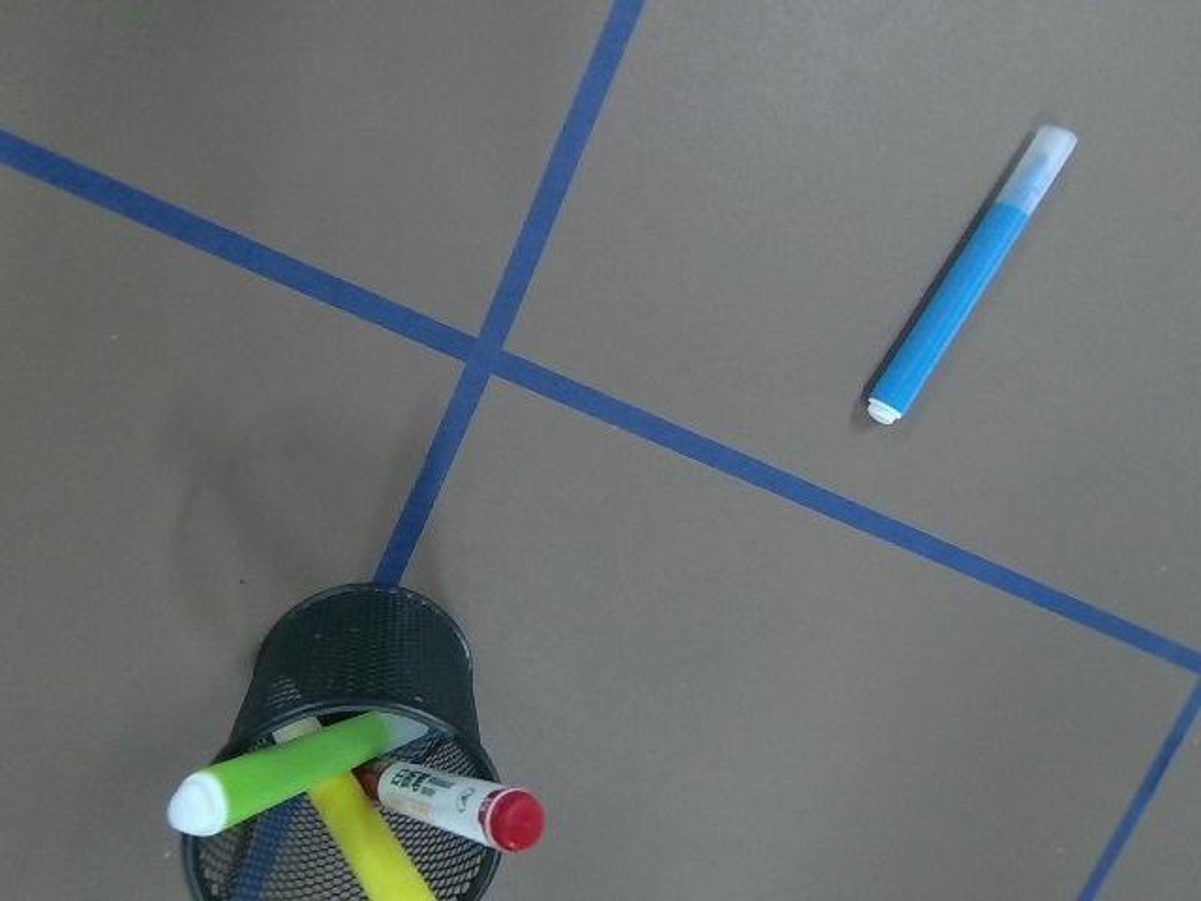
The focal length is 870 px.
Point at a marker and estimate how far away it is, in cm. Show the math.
Position in the image: (1053, 145)
Opposite edges: (876, 421), (1063, 128)
Size in pixels = sqrt((1063 - 876)^2 + (421 - 128)^2) = 348 px
Actual size: about 13.8 cm
Distance from the camera = focal length * actual size / size in pixels = 870 * 13.8 / 348 = 34.5 cm
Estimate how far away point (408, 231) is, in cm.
30.9
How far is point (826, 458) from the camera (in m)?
0.364
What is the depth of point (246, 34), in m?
0.285
